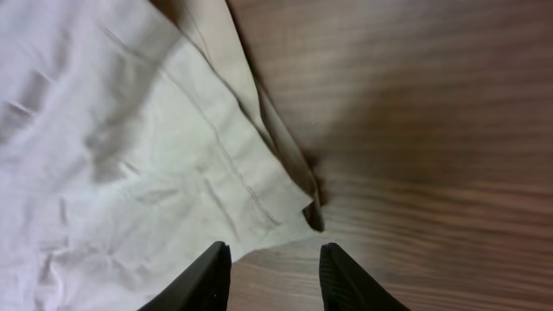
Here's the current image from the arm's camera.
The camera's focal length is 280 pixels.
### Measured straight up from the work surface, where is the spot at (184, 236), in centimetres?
Its height is 0.0 centimetres.

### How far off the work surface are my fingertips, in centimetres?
The tips are 10.7 centimetres up.

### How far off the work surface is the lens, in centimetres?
The camera is at 18.3 centimetres.

